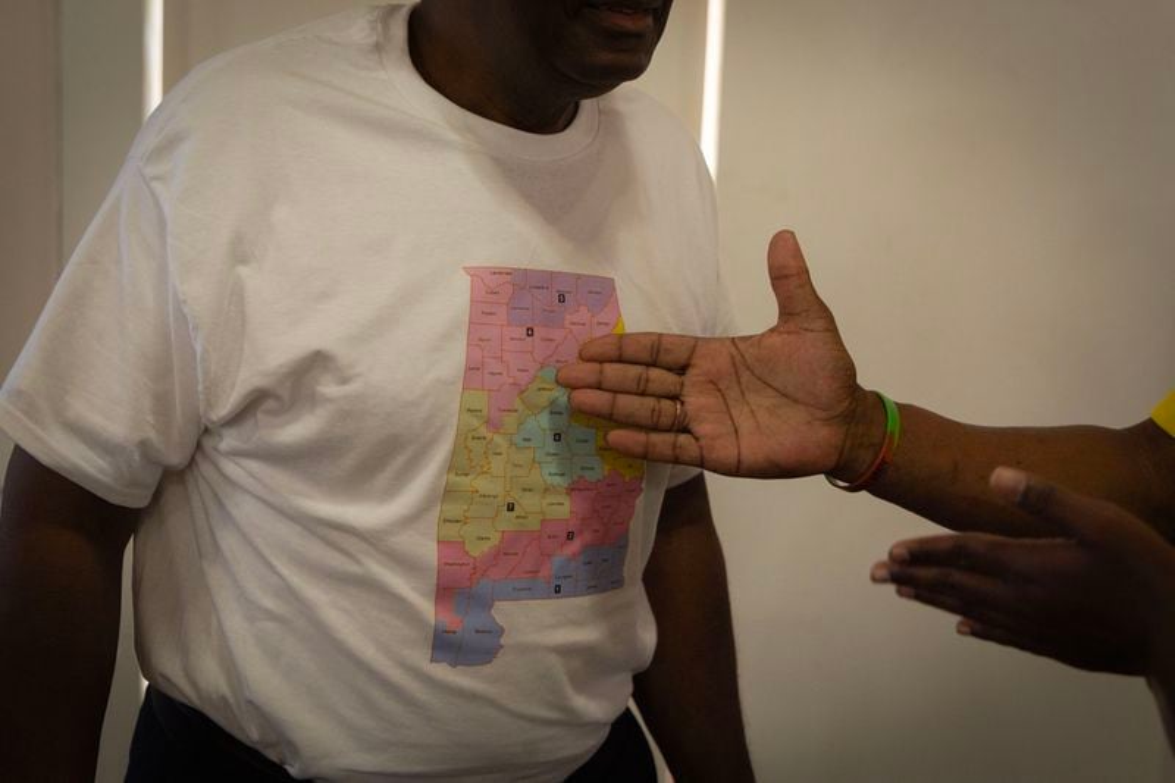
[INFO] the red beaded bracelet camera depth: 1.235 m
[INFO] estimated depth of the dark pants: 1.171 m
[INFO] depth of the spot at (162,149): 1.119 m
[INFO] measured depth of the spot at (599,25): 1.148 m
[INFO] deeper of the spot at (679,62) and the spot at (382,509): the spot at (679,62)
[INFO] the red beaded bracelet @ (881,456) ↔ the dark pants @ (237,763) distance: 0.491 m
